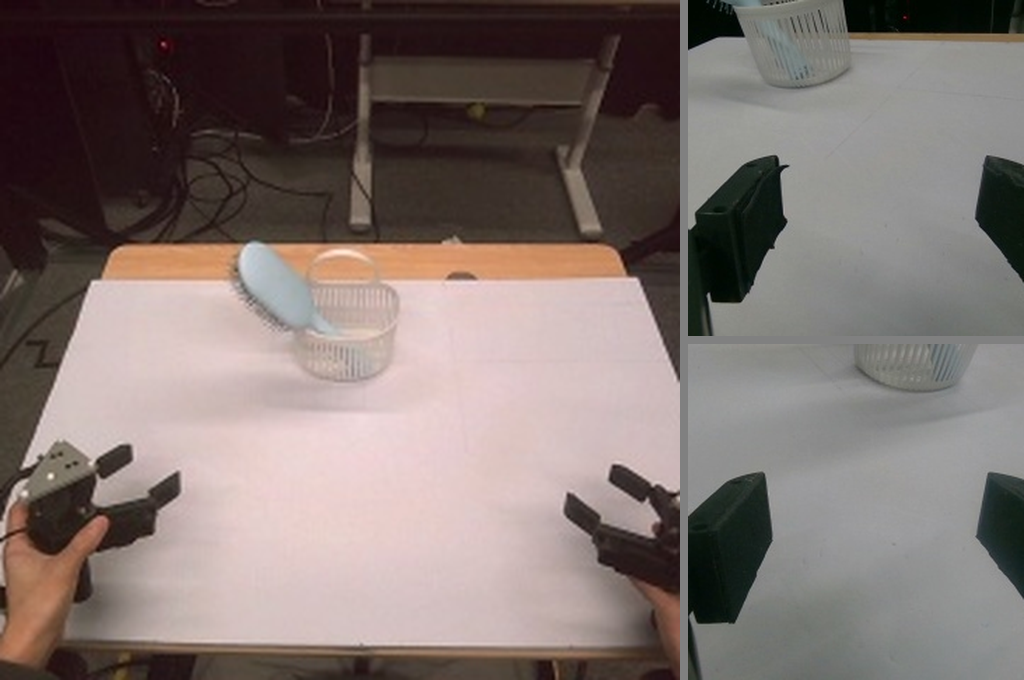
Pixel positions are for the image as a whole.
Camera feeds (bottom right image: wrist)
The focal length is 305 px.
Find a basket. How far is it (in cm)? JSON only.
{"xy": [917, 364], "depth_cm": 28.4}
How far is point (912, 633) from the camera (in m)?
0.14
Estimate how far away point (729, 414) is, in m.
0.23
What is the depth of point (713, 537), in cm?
7.1
